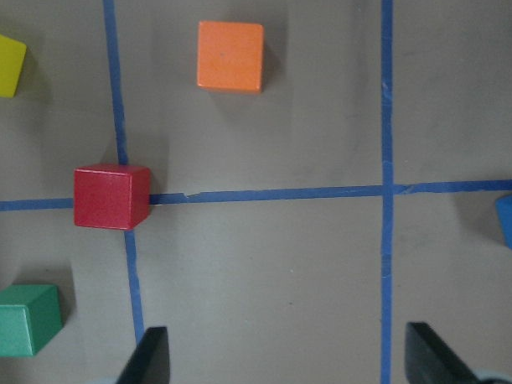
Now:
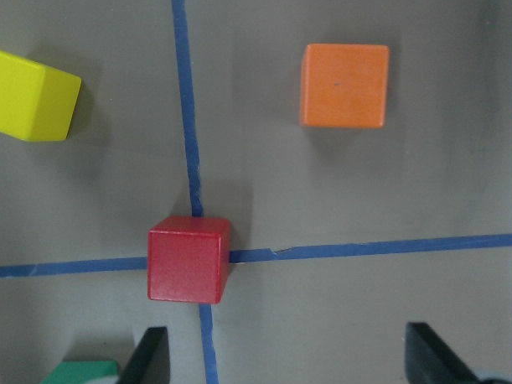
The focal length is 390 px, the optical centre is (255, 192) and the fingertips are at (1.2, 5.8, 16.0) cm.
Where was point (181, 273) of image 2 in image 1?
[100, 205]
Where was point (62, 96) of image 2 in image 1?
[9, 60]
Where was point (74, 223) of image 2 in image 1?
[20, 168]
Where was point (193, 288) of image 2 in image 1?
[110, 218]
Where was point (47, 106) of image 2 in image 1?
out of view
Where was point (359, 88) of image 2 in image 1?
[240, 58]
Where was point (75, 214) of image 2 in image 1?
[22, 160]
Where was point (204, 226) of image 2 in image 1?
[123, 169]
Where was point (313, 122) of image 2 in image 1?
[205, 85]
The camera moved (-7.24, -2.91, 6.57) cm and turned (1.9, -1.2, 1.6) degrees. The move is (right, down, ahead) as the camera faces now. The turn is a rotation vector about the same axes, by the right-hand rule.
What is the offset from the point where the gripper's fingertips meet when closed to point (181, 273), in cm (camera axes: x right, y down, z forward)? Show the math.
In image 1: (100, 205)
Lens distortion: small
Corrected for the turn = (100, 205) rotated by (-1.9, 1.2, -1.6) degrees = (110, 222)
Parallax in x = 110 - 181 = -71 px
Pixels from centre = 110 - 255 = -145 px
Depth = (focal length * move right - pixels from centre * move ahead) / parallax = (390 * (-7.24) - (-145) * 6.57) / (-71) = (-2823.6 - (-952.65)) / (-71) = -1870.95 / (-71) = 26.4 cm
Right of the camera = (x - centre x) * depth / focal length = (181 - 255) * 26.4 / 390 = -5.0 cm
Down from the camera = (y - centre y) * depth / focal length = (273 - 192) * 26.4 / 390 = 5.5 cm
From the fingertips = (right, down, depth) - fingertips = (-5.0, 5.5, 26.4) - (1.2, 5.8, 16.0) = (-6.2, -0.3, 10.4) cm
Would closing now pinch that exact spot? no
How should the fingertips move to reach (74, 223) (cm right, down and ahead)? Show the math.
In image 1: (20, 168)
Lens distortion: small
Corrected for the turn = (20, 168) rotated by (-1.9, 1.2, -1.6) degrees = (31, 188)
Parallax in x = 31 - 74 = -43 px
Pixels from centre = 31 - 255 = -224 px
Depth = (focal length * move right - pixels from centre * move ahead) / parallax = (390 * (-7.24) - (-224) * 6.57) / (-43) = (-2823.6 - (-1471.68)) / (-43) = -1351.92 / (-43) = 31.4 cm
Right of the camera = (x - centre x) * depth / focal length = (74 - 255) * 31.4 / 390 = -14.6 cm
Down from the camera = (y - centre y) * depth / focal length = (223 - 192) * 31.4 / 390 = 2.5 cm
From the fingertips = (right, down, depth) - fingertips = (-14.6, 2.5, 31.4) - (1.2, 5.8, 16.0) = (-15.8, -3.3, 15.4) cm
Would closing now pinch that exact spot? no
